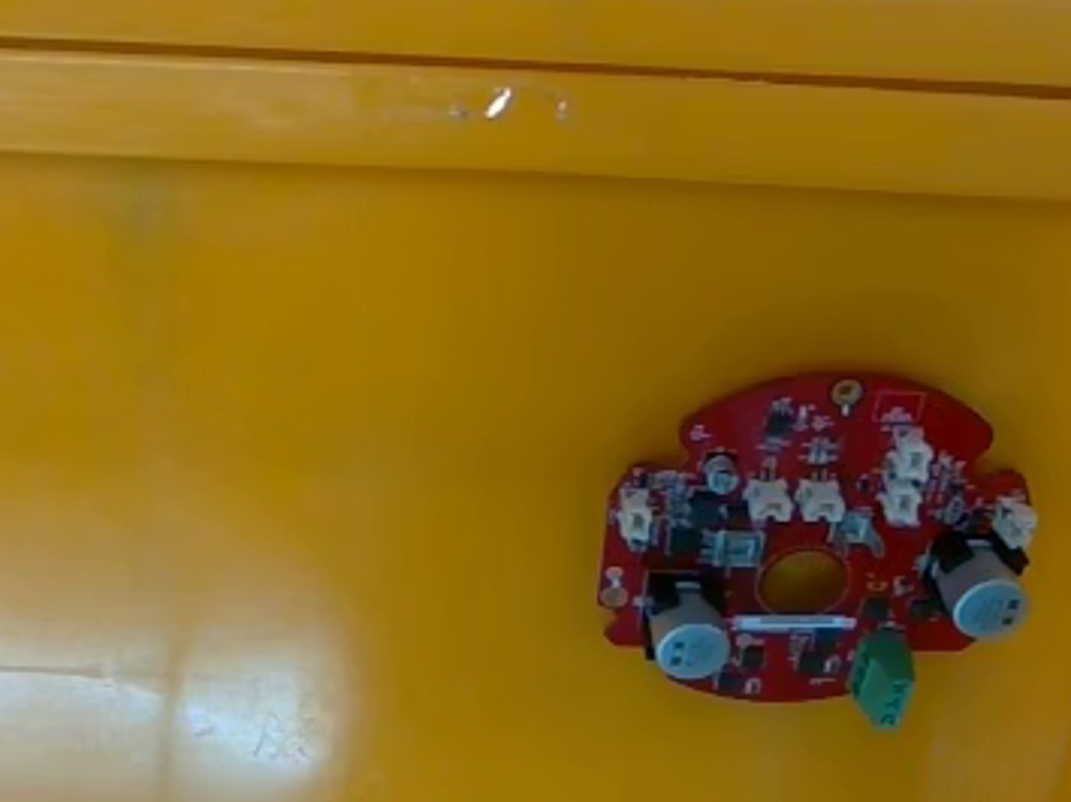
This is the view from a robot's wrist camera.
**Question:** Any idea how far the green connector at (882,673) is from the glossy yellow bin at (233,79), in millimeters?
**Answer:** roughly 196 mm

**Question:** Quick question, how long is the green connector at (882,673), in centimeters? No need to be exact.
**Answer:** It's about 2 cm long.

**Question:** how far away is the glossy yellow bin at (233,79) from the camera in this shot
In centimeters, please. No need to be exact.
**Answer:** It's roughly 17 cm from the lens.

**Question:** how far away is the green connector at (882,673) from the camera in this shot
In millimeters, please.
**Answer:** 266 mm, roughly.

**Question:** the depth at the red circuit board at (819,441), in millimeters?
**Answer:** Roughly 247 mm from the viewpoint.

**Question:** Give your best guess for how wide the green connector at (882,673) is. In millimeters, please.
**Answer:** The green connector at (882,673): about 13 mm.

